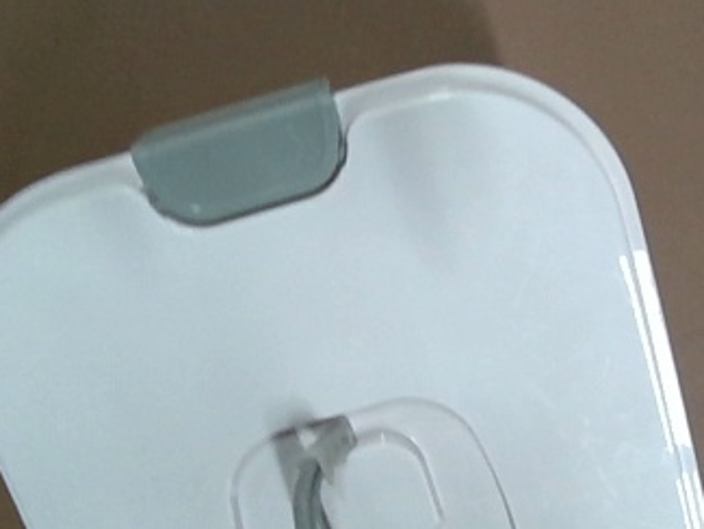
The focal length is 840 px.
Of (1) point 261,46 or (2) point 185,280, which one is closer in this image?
(2) point 185,280

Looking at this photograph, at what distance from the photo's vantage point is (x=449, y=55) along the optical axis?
408 mm

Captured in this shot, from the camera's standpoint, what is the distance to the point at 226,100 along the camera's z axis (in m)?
0.419

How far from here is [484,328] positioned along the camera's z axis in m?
0.282

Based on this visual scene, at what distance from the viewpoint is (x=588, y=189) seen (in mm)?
269

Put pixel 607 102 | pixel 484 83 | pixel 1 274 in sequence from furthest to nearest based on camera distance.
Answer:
pixel 607 102 > pixel 1 274 > pixel 484 83

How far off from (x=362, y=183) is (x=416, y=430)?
0.088 metres

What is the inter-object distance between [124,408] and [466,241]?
0.425ft

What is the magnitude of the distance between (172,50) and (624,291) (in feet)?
0.818

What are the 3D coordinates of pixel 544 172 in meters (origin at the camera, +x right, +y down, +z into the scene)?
(0.063, -0.030, 0.268)

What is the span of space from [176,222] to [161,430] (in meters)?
0.074

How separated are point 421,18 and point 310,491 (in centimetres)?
23.0

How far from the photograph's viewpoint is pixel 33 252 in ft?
0.930

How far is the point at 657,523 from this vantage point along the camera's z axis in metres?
0.293

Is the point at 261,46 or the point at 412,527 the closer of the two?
the point at 412,527

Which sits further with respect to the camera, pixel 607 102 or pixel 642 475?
pixel 607 102

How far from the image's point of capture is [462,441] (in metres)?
0.292

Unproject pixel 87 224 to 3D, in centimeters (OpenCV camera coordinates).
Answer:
(-8.2, -1.2, 28.0)

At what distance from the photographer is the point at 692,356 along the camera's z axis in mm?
430

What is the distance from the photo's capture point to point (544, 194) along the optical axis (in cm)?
27.0

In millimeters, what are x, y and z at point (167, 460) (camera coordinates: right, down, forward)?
(-63, 69, 301)

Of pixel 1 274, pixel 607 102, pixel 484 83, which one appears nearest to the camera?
pixel 484 83
